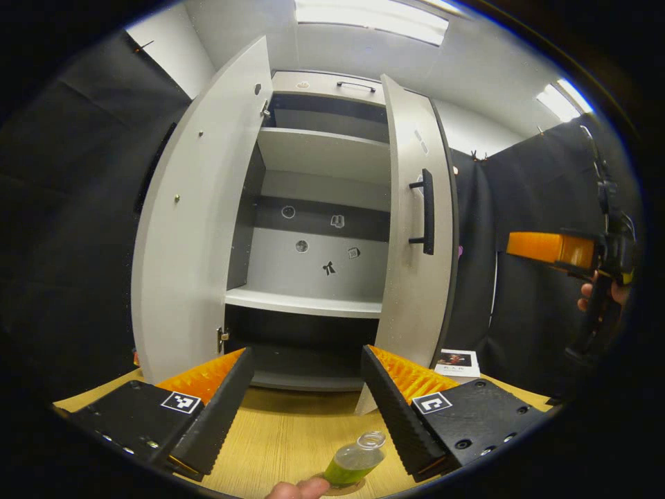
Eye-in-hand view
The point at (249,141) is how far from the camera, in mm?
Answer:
about 389 millimeters
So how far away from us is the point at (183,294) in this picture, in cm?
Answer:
about 21.1 centimeters
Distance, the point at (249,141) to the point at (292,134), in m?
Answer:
about 0.127 meters
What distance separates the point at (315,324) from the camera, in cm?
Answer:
about 62.2 centimeters
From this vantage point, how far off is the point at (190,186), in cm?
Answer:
about 20.3 centimeters
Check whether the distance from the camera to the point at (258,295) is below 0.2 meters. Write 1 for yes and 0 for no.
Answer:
0
